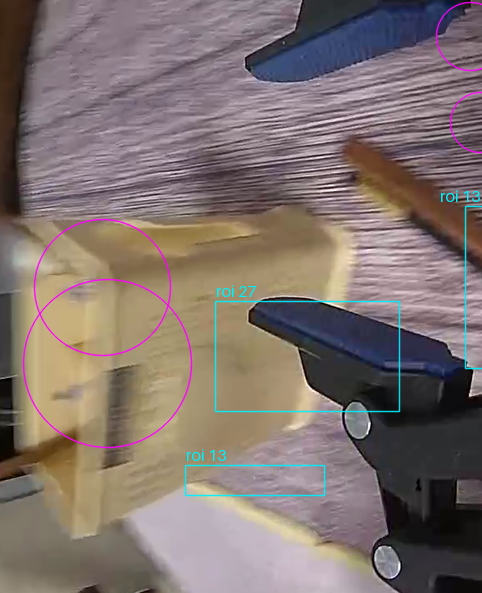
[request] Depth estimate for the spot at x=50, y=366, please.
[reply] Approximately 24.3 centimetres
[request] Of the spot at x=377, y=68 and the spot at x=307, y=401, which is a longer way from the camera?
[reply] The spot at x=307, y=401
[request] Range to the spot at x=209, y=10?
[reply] Approximately 30.5 centimetres
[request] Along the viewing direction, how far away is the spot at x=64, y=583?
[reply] Approximately 85.2 centimetres
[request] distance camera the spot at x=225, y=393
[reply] Approximately 23.8 centimetres
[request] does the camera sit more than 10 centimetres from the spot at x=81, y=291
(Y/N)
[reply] Y
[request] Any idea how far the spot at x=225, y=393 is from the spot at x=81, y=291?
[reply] Approximately 8.4 centimetres
